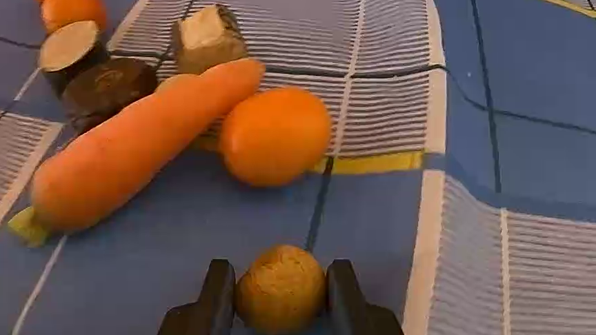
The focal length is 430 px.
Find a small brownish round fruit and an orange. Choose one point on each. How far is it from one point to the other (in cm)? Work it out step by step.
Small brownish round fruit: pixel (282, 288), depth ≈ 10.9 cm
Orange: pixel (274, 136), depth ≈ 14.1 cm
Offset in the image plane ≈ 4.2 cm
Depth offset = 14.1 - 10.9 = 3.2 cm
Total distance = √(offset in the image plane² + depth offset²) = √(4.2² + 3.2²) = 5.3 cm
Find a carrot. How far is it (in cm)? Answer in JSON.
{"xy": [114, 160], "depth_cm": 13.9}
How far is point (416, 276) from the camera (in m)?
0.124
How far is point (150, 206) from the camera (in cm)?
15.9
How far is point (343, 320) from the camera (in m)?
0.093
